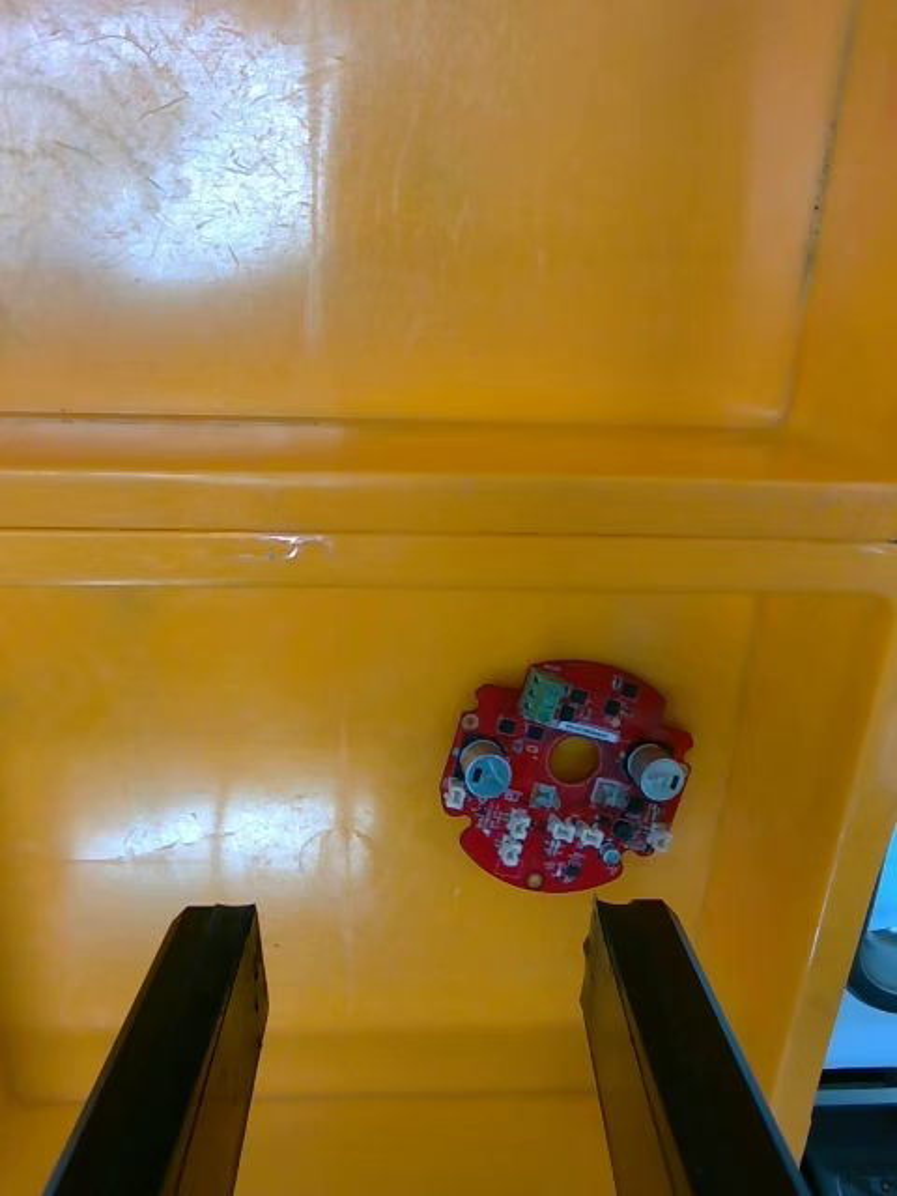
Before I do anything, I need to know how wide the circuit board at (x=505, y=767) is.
Approximately 3.5in.

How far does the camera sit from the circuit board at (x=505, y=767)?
I'd say 9.9in.

